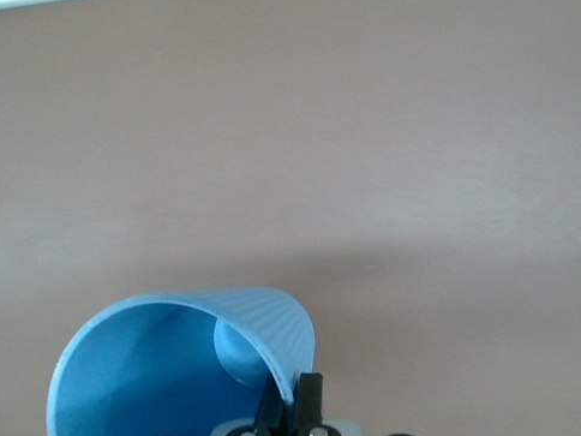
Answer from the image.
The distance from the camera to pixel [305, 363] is twenty centimetres.
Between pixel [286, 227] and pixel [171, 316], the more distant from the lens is pixel [286, 227].
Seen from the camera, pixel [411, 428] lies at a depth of thirty-nine centimetres.
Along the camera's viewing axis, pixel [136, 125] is forty-four centimetres out.
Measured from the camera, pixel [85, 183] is forty-five centimetres away.
